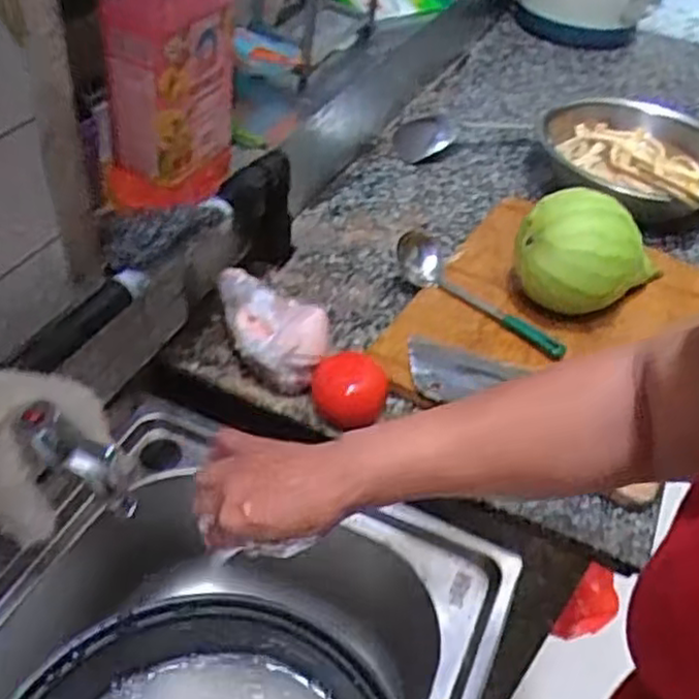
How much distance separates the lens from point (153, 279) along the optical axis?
0.62m

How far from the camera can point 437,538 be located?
614mm

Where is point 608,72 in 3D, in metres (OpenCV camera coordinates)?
(0.463, -0.495, 1.325)

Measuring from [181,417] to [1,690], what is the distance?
28.4 cm

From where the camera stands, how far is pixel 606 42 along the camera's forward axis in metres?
1.44

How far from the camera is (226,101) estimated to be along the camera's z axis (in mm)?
674

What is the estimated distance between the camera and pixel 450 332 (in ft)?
2.48

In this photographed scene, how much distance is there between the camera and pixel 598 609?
2.665 ft

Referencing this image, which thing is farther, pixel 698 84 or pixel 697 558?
pixel 698 84

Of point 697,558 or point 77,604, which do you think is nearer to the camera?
point 697,558

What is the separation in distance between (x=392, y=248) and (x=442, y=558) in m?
0.40

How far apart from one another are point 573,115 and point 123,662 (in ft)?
3.09

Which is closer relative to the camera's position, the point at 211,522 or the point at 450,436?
the point at 450,436

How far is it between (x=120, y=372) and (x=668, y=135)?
81.3 cm

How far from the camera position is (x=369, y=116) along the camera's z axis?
1.04 metres

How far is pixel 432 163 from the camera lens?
1.03m

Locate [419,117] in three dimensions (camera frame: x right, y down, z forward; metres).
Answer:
(0.105, -0.347, 1.109)

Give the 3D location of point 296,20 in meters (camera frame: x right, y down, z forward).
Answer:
(-0.067, -0.418, 0.946)

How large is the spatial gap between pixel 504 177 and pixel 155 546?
68.4 cm

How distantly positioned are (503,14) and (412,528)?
1.16 meters

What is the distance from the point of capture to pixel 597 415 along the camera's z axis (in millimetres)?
432

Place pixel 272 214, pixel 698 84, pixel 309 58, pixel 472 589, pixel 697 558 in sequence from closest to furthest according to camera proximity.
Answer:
pixel 697 558 < pixel 472 589 < pixel 272 214 < pixel 309 58 < pixel 698 84

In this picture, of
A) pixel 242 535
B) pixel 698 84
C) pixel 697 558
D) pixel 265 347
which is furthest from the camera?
pixel 698 84
